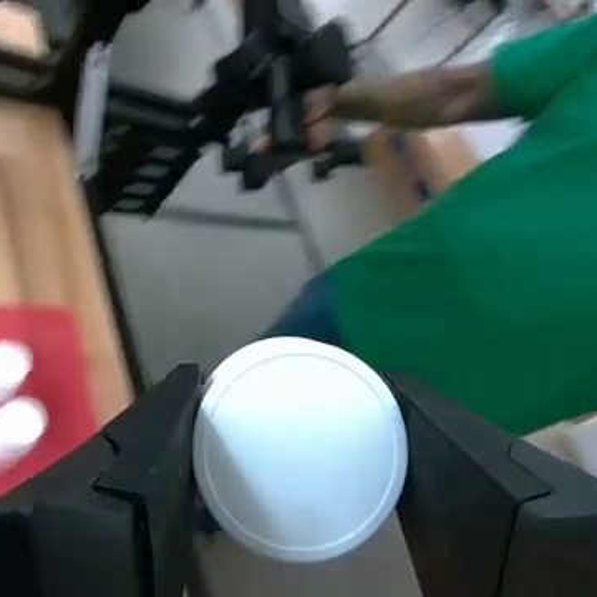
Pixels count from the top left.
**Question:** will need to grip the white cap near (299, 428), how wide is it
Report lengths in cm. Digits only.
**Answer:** 3.5

